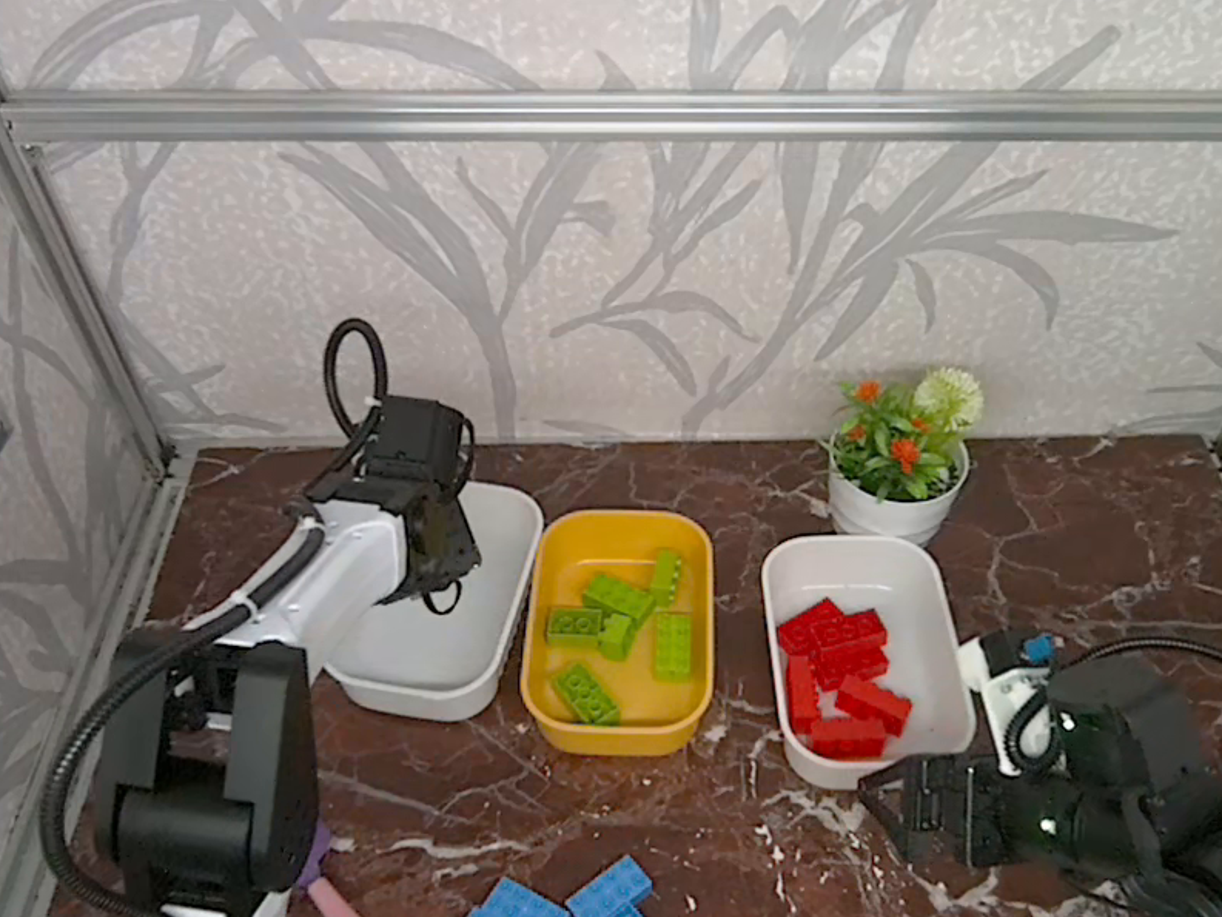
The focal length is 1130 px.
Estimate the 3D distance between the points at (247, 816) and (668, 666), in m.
0.524
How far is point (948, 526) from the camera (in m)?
1.101
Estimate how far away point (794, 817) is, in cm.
95.8
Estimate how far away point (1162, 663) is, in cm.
105.9
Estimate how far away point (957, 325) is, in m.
1.163
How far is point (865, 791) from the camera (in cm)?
74.7
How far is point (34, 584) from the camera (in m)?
1.058
